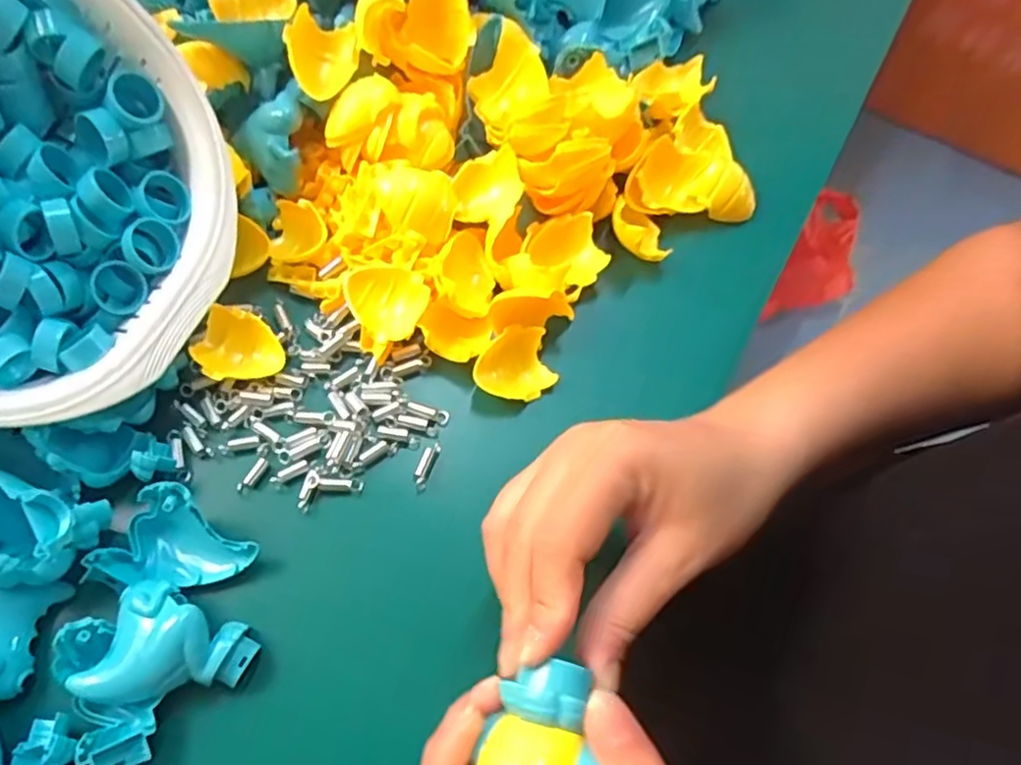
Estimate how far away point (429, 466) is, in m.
0.337
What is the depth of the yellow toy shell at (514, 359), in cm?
34.9
